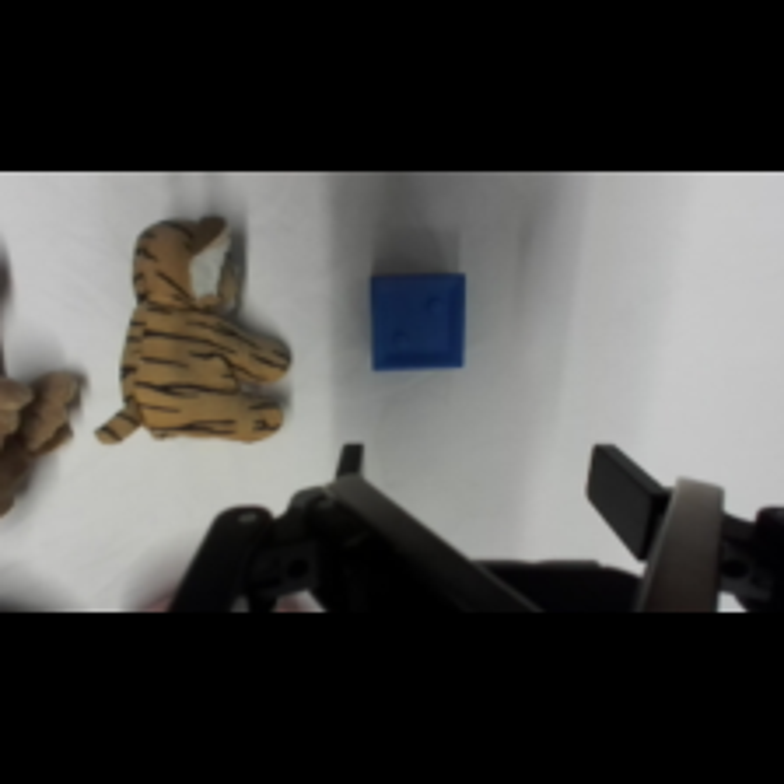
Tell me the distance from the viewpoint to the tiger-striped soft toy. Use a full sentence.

The tiger-striped soft toy is at a depth of 235 mm.

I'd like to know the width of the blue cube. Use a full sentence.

The span of the blue cube from edge to edge is 52 mm.

